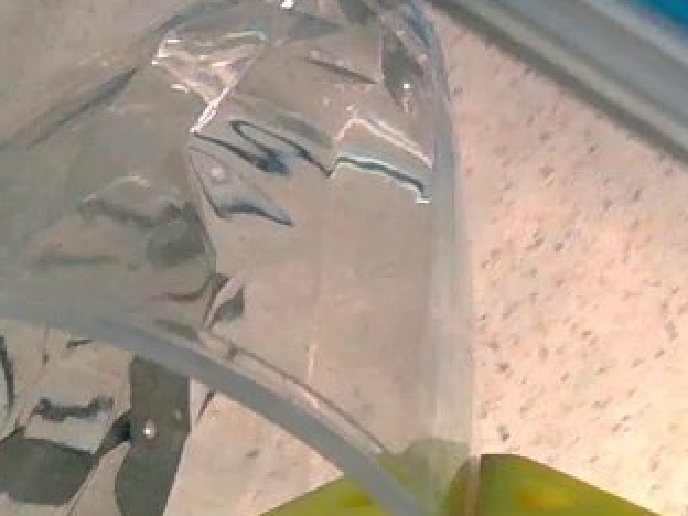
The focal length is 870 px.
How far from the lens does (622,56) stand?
1.131 feet

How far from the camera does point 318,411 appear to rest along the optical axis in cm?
5.0

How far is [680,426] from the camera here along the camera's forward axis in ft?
1.084

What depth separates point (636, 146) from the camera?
33.7 cm

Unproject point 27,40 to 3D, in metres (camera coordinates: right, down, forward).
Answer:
(-0.140, -0.098, 0.397)

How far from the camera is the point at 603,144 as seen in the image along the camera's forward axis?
0.340 meters

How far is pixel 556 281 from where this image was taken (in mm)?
342

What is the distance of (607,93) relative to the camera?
34.3 cm

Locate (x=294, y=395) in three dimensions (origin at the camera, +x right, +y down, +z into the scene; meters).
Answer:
(-0.003, 0.008, 0.051)

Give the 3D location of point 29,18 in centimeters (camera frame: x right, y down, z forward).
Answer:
(-14.0, -10.8, 39.7)

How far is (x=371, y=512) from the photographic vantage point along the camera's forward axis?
0.256 ft

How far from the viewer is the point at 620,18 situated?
34.7cm
